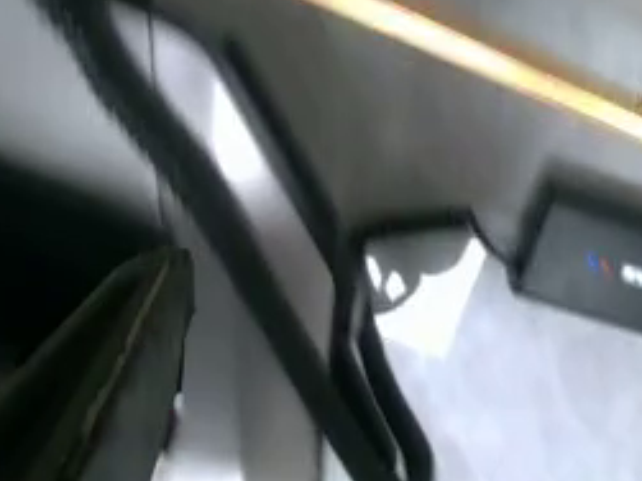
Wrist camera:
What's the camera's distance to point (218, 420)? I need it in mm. ~498 millimeters
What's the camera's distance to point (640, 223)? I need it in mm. ~658 millimeters
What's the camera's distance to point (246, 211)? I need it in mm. ~459 millimeters
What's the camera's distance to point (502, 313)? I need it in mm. ~710 millimeters
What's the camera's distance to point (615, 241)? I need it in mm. ~658 millimeters
